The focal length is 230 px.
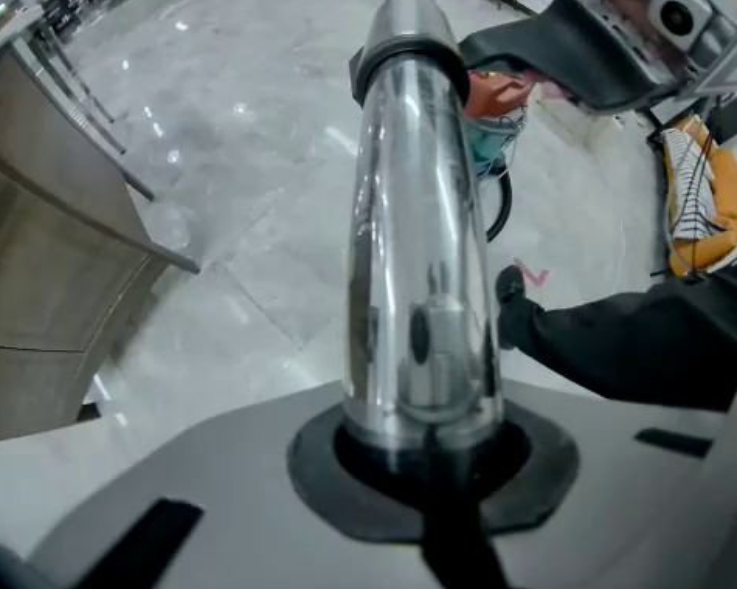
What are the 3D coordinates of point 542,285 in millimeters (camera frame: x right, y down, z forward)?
(646, -13, 731)

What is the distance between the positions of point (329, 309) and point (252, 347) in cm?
25.9

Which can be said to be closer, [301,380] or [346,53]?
[301,380]

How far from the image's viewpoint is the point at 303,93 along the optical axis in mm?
810

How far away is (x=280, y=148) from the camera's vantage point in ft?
2.531

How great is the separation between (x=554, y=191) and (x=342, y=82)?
44.18 inches

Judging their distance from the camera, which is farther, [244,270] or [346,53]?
[346,53]

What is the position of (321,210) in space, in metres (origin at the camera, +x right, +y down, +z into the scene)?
(-0.159, -0.272, 0.744)

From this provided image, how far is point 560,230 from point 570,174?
38.5cm

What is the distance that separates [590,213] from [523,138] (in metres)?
0.512

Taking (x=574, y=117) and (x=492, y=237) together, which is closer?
(x=492, y=237)

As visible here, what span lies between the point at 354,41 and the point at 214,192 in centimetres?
113.7

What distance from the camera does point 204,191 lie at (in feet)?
2.435

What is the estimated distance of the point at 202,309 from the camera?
702 mm

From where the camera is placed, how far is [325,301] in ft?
2.328

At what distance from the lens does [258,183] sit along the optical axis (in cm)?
75.2

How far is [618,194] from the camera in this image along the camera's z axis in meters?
0.804

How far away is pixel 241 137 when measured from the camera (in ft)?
2.537

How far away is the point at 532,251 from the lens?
2.446 ft

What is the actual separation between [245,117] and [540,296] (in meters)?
1.391

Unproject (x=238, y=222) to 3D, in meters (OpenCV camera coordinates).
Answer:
(-0.439, -0.223, 0.733)
